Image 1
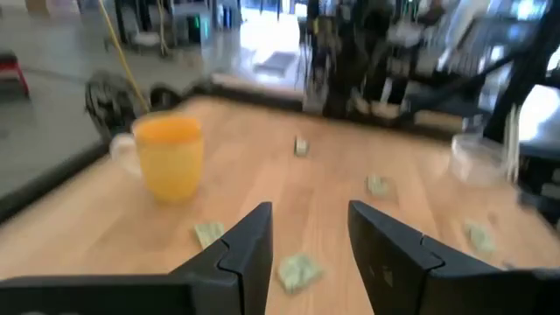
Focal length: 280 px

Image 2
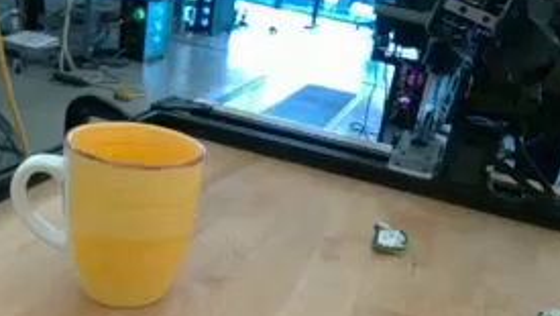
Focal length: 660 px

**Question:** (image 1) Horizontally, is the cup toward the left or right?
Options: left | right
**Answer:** left

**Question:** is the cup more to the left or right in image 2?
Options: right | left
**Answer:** left

